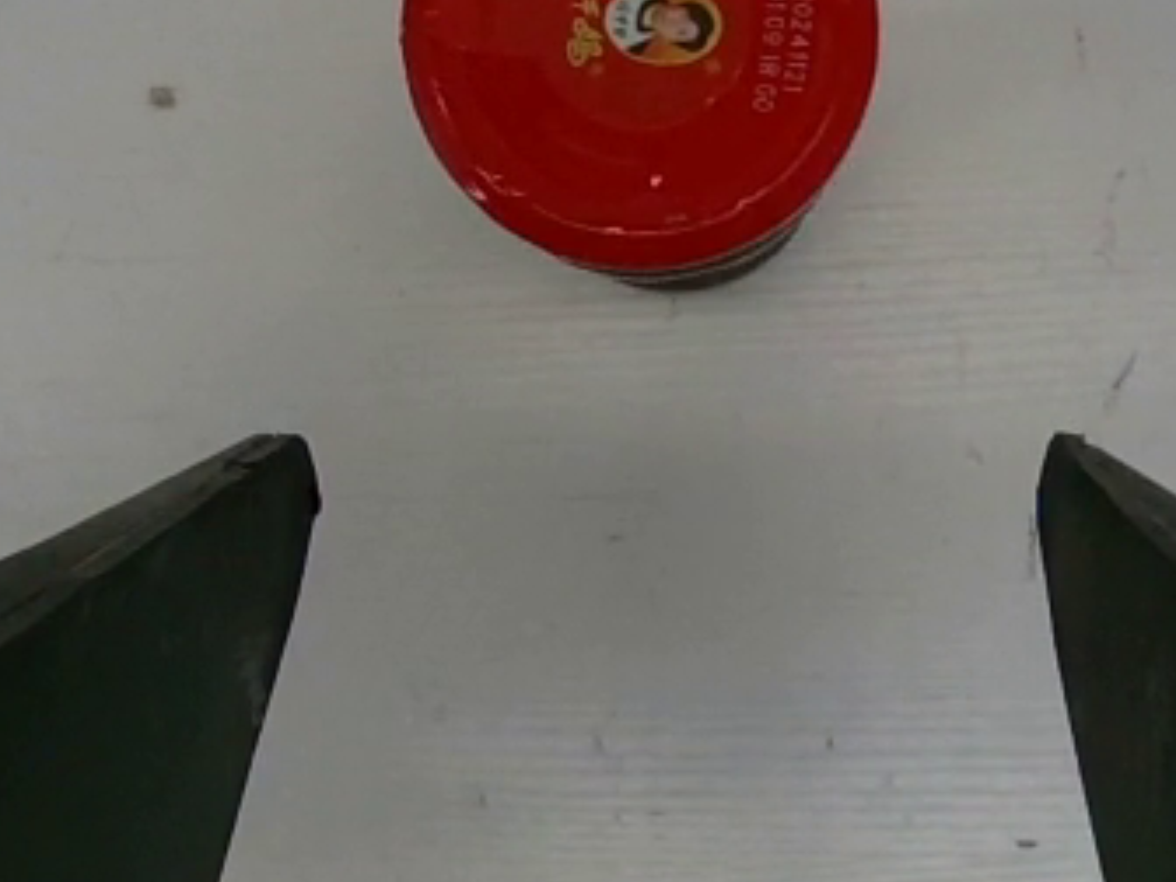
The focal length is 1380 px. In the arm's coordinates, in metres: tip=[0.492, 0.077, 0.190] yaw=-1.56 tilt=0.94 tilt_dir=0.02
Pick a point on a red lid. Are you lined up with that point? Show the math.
Red lid: pixel (638, 15)
Going straight down, the gripper lands at: (716, 430)
Error right in the image ≈ -0.007 m
Error up in the image ≈ 0.060 m
Image right, in the arm's axes = (cos(yaw), sin(yaw)) = (cos(-1.56), sin(-1.56)) = (0.011, -1.000)
Image up, in the arm's axes = (-sin(yaw), cos(yaw)) = (1.000, 0.011)
Move = error right * image right + error up * image up = -0.007 * (0.011, -1.000) + 0.060 * (1.000, 0.011) = (0.060, 0.008) m
Target = tip + move = (0.492, 0.077) + (0.060, 0.008) = (0.552, 0.085) m
Length of the move = sqrt(0.060^2 + 0.008^2) = 0.061 m
Lined up (within 0.02 m)? 0.061 >= 0.02, so no
